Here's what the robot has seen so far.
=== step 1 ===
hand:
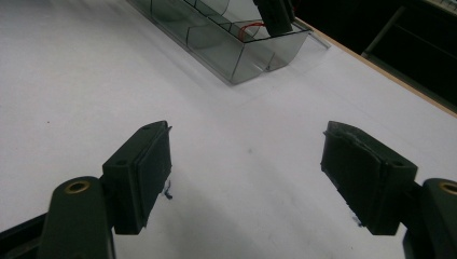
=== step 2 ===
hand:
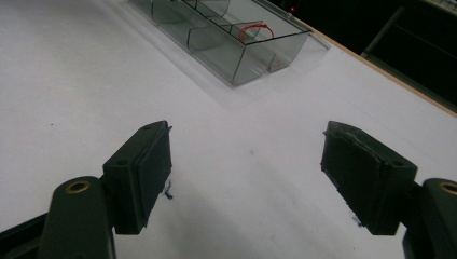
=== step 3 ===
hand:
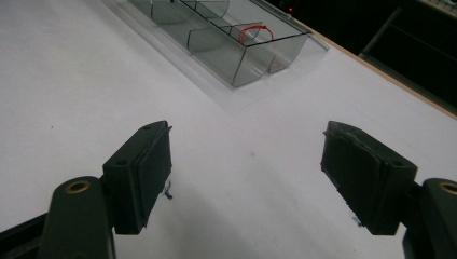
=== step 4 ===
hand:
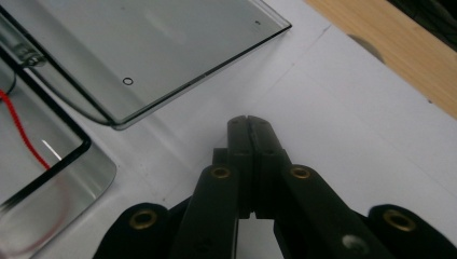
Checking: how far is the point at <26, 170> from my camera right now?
9.1cm
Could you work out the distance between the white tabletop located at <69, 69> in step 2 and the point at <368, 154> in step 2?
19.3cm
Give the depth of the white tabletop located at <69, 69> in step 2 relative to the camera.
16.9cm
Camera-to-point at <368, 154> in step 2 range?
7.3cm
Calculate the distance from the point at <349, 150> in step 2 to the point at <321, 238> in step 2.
8.0cm
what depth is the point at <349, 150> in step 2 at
8.2cm
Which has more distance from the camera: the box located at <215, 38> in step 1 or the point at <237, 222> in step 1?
The box located at <215, 38> in step 1
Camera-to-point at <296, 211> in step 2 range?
14.5cm
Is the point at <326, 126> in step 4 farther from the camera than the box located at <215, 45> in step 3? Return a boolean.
False
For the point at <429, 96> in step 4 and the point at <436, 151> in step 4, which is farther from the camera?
The point at <429, 96> in step 4
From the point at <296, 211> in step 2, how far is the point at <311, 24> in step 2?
189.9cm
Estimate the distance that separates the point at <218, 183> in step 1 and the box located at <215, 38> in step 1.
12.0cm
